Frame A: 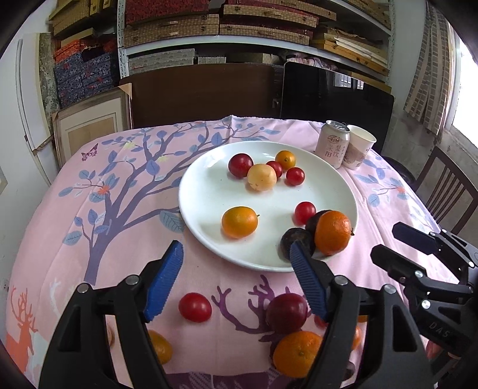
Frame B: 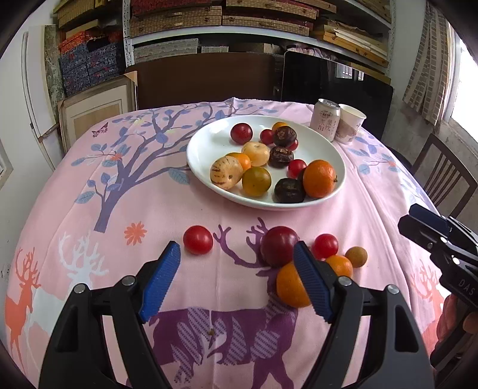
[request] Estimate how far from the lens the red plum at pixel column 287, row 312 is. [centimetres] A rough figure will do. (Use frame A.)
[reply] roughly 13 cm
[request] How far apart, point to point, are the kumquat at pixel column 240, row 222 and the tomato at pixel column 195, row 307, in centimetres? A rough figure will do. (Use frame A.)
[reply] roughly 10 cm
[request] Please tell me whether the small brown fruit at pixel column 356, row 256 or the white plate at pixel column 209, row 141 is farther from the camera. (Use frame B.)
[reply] the white plate
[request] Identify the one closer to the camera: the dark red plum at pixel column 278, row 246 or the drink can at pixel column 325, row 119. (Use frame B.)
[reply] the dark red plum
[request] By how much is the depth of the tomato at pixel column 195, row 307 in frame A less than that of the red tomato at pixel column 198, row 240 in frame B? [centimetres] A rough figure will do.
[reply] 4 cm
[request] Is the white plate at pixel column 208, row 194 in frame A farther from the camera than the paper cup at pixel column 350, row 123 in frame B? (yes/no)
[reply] no
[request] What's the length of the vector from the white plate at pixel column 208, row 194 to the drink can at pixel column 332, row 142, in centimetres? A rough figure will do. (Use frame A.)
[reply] roughly 25 cm
